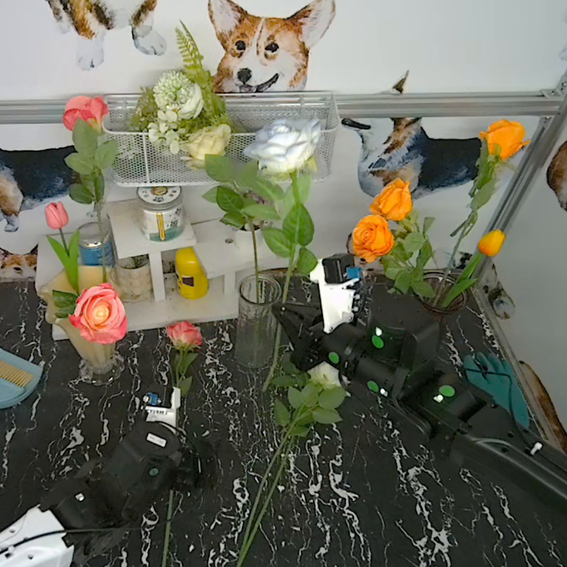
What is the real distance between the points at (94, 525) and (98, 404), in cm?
48.0
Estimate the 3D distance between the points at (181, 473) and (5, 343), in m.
0.595
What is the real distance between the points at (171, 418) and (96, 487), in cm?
14.3
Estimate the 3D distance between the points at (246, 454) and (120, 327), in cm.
39.1
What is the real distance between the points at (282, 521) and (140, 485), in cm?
37.2
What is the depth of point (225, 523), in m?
0.875
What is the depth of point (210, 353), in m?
1.105
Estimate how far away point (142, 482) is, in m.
0.599
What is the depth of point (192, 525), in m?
0.873
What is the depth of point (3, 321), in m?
1.168
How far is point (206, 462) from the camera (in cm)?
71.9
